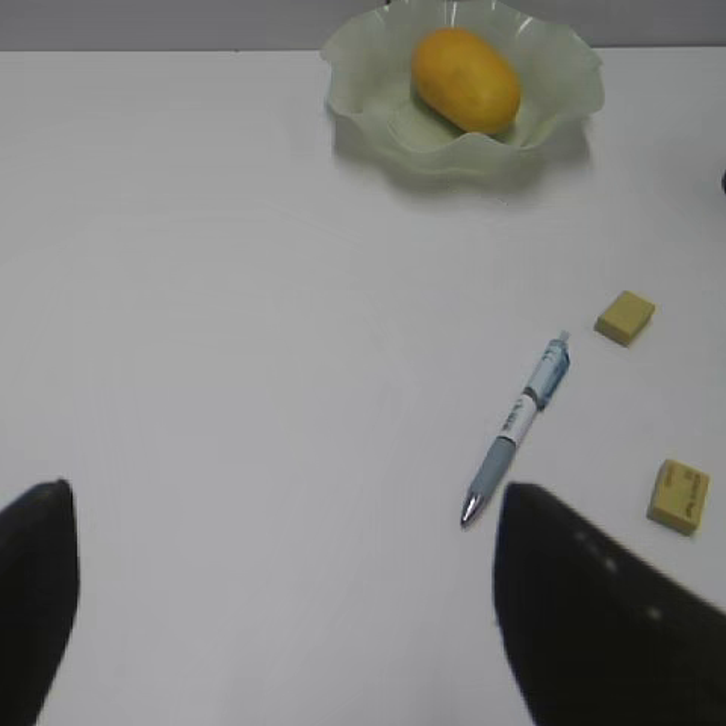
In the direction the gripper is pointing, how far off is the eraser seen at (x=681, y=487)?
The approach depth from the fingertips to the eraser seen at (x=681, y=487) is about 22.8 cm.
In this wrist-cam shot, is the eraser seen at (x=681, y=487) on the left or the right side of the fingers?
Compared with the jaws, the eraser seen at (x=681, y=487) is off to the right.
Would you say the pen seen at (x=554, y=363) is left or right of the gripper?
Relative to my fingers, the pen seen at (x=554, y=363) is on my right.
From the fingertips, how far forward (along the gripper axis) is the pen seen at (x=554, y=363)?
The remaining forward travel before the fingers are even with the pen seen at (x=554, y=363) is 29.9 cm.
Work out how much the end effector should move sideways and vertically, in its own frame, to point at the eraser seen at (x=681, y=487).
The sideways and vertical offset from the gripper's axis to the eraser seen at (x=681, y=487) is 20.6 cm right and 13.5 cm down.
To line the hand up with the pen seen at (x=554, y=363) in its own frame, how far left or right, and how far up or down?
The sideways and vertical offset from the gripper's axis to the pen seen at (x=554, y=363) is 16.3 cm right and 9.8 cm down.
